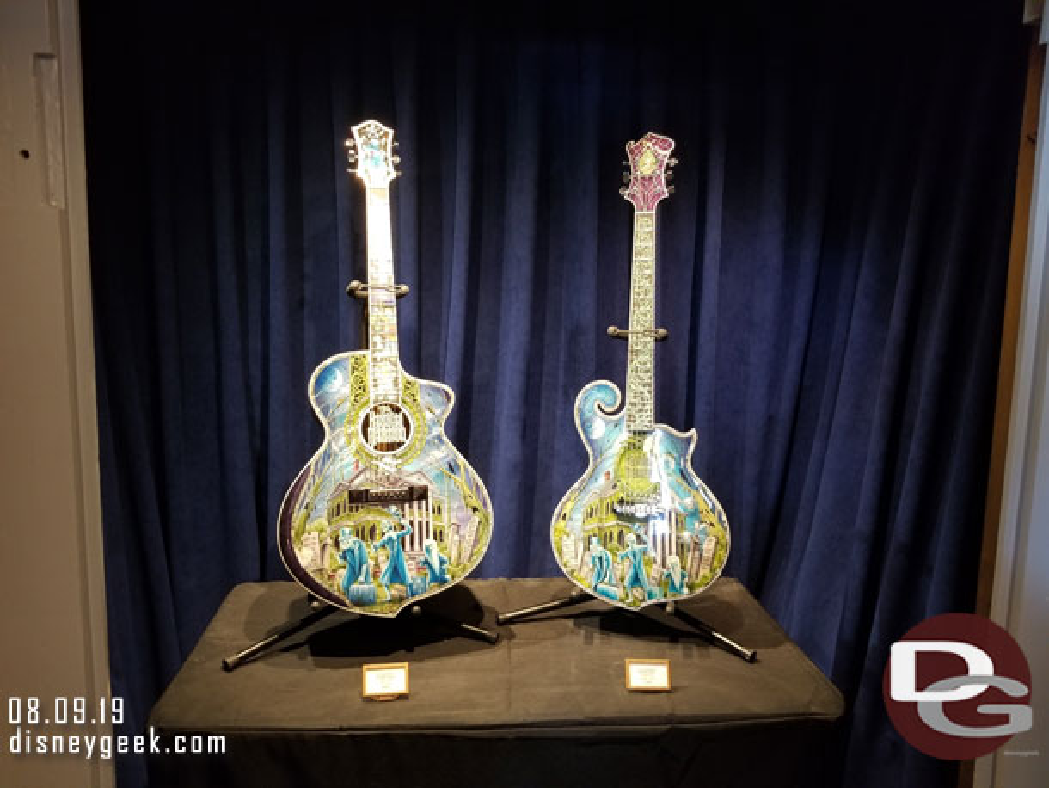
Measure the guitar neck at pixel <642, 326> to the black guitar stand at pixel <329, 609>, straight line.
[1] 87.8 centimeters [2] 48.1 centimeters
1

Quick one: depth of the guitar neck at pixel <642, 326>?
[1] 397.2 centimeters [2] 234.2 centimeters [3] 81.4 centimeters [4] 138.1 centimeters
2

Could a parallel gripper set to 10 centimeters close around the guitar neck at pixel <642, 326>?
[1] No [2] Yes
2

